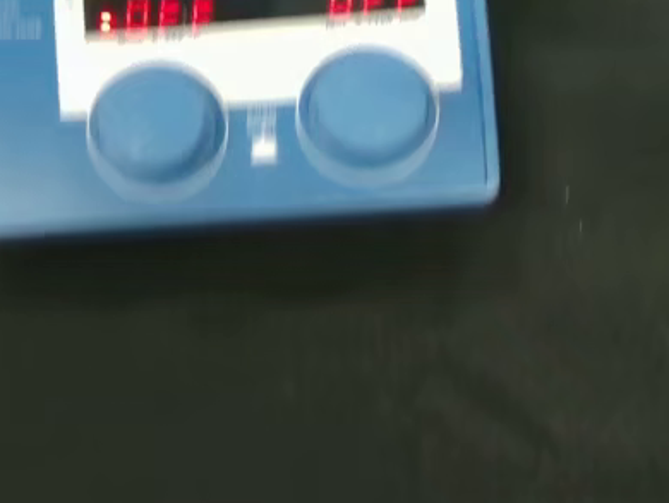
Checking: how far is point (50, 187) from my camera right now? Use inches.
Estimated at 14 in.
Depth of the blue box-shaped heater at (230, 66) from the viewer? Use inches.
Its depth is about 14 in.
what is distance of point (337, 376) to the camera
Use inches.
Roughly 14 in from the viewpoint.
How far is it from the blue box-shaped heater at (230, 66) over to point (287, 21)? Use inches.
Straight line: 1 in.
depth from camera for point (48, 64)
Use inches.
Roughly 14 in from the viewpoint.
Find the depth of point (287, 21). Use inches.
Around 15 in.
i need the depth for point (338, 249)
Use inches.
It's roughly 15 in from the lens.
